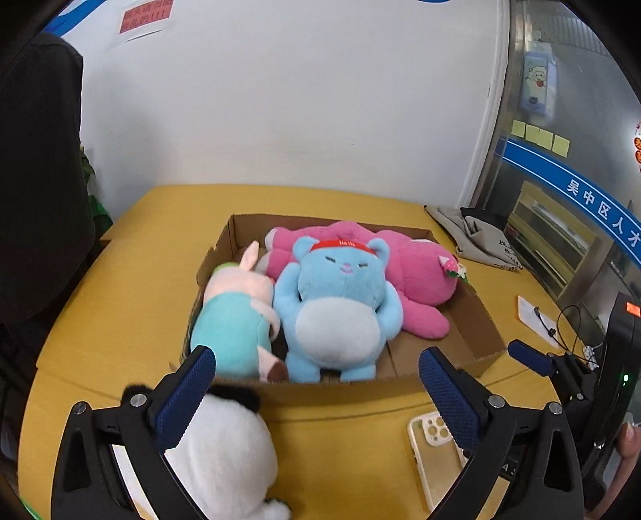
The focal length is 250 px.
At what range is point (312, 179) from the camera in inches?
33.62

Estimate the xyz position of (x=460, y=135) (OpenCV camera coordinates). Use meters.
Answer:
(0.577, -0.570, 0.768)

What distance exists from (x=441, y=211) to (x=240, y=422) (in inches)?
39.45

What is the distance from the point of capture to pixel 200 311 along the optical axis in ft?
0.956

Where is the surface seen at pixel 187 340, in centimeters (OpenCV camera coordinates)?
(-15.0, 7.5, 24.8)

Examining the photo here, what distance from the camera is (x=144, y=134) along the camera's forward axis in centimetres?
62.5

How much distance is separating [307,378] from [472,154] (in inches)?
42.56

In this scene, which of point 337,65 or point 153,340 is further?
point 337,65

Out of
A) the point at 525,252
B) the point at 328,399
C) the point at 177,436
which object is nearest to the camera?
the point at 177,436

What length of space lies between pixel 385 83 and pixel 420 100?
0.492 feet

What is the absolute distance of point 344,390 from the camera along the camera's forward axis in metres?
0.254

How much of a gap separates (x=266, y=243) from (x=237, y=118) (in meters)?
0.530

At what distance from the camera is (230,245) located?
1.527 ft

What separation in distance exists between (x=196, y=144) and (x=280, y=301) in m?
0.729

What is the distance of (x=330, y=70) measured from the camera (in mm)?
600

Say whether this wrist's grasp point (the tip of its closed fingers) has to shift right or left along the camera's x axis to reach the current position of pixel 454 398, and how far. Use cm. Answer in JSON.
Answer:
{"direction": "right", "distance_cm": 4.9}

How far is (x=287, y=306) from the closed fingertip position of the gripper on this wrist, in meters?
0.182

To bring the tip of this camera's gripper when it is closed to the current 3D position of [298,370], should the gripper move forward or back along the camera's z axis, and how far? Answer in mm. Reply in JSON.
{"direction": "forward", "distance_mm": 151}

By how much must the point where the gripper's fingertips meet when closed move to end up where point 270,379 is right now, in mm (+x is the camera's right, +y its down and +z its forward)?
(-49, 74, 106)

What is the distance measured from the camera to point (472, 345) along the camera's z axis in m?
0.375

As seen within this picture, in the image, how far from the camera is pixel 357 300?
0.282 metres

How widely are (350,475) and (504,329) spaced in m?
0.466

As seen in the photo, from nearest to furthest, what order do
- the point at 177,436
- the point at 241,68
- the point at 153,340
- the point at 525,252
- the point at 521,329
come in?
1. the point at 177,436
2. the point at 153,340
3. the point at 521,329
4. the point at 241,68
5. the point at 525,252

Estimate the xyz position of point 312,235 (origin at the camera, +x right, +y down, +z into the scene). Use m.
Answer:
(-0.011, -0.073, 0.450)

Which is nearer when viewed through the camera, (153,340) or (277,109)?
(153,340)

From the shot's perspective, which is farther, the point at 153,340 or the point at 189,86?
the point at 189,86

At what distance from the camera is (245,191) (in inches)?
31.16
